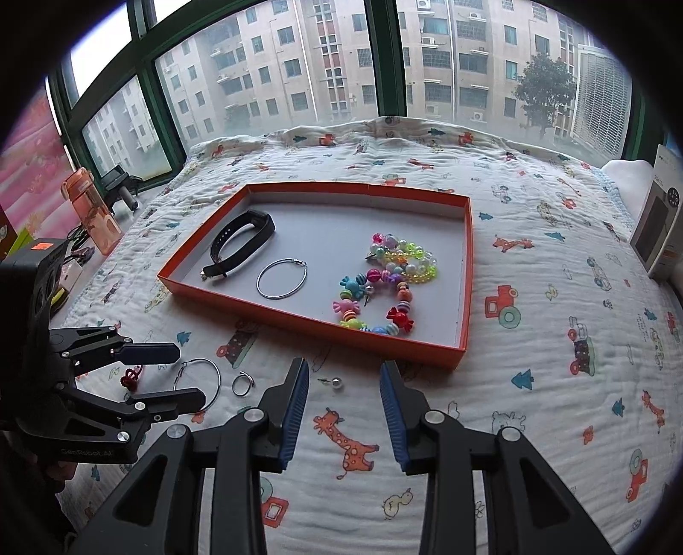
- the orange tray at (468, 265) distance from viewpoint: 19.8 centimeters
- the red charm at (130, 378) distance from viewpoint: 17.8 centimeters
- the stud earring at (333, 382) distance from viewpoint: 16.9 centimeters
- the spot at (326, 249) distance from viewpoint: 26.2 centimeters
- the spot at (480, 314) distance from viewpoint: 18.9 centimeters
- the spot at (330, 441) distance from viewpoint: 14.6 centimeters
